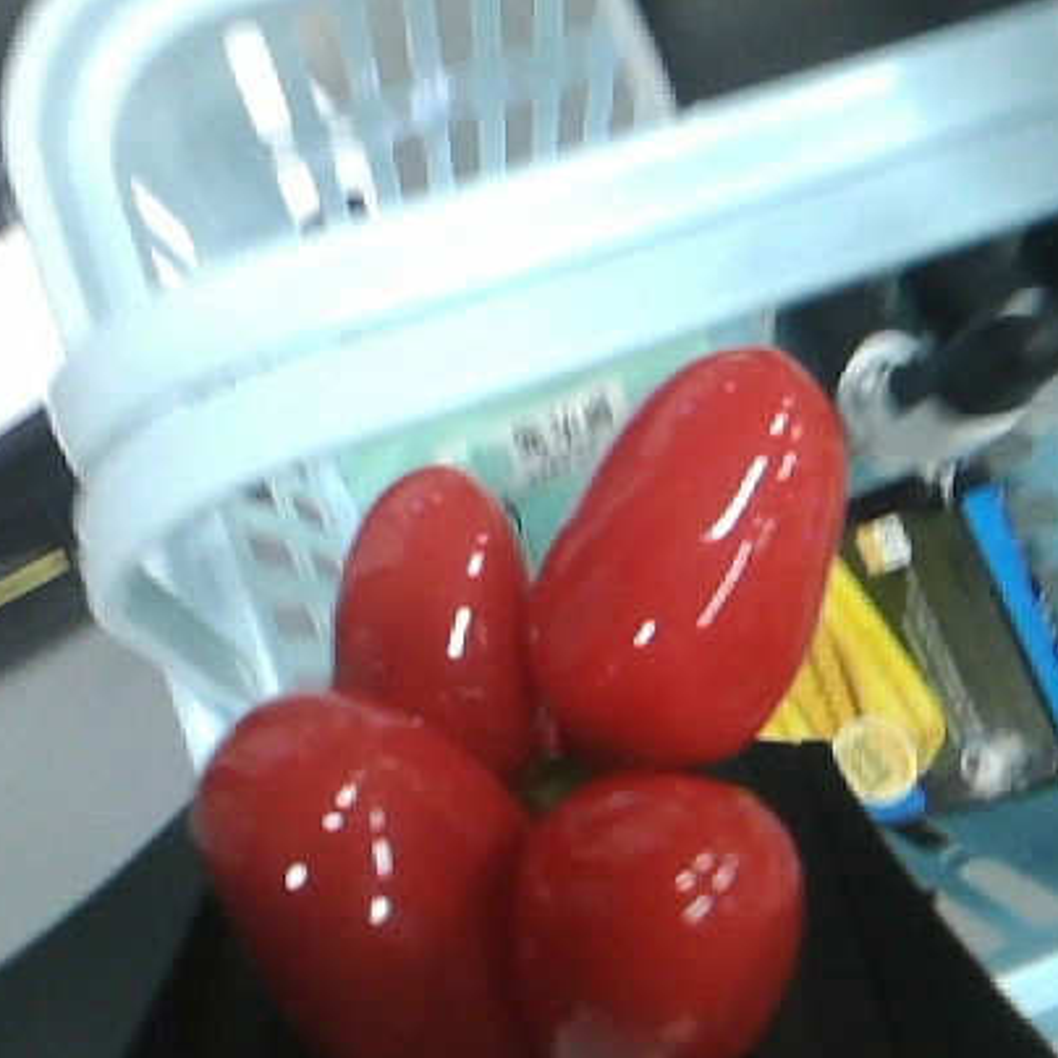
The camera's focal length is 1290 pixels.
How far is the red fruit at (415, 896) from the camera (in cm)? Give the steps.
True size ≈ 1.8 cm
Edge pixels: (263, 975), (523, 840)
Apparent size = √((523 - 263)² + (975 - 840)²) = 293 px
Distance = focal length · true size / apparent size = 1290 · 1.8 / 293 = 7.9 cm
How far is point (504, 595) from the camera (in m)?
0.10
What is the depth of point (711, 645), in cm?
9.2
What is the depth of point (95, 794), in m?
1.00
